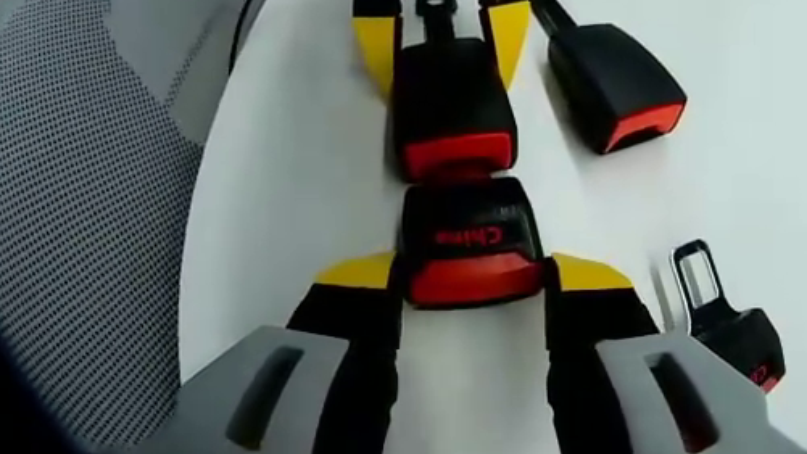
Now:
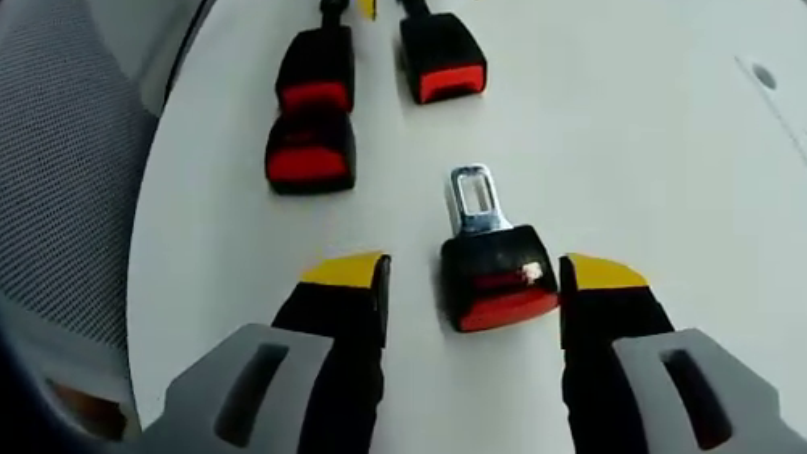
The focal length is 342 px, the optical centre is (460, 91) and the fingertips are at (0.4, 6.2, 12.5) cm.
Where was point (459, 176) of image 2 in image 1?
[680, 253]
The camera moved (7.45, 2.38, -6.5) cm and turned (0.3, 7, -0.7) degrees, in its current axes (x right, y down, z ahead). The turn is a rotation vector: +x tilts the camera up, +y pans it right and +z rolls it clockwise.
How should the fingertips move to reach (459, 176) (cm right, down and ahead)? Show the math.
Match in image 1: (680, 253)
Lens distortion: too large to triangulate
Depth: about 18.7 cm
Right of the camera = (x - centre x) * depth / focal length = (459 - 460) * 18.7 / 342 = -0.1 cm
Down from the camera = (y - centre y) * depth / focal length = (176 - 91) * 18.7 / 342 = 4.6 cm
From the fingertips = (right, down, depth) - fingertips = (-0.1, 4.6, 18.7) - (0.4, 6.2, 12.5) = (-0.5, -1.6, 6.2) cm
Between the fingers? no
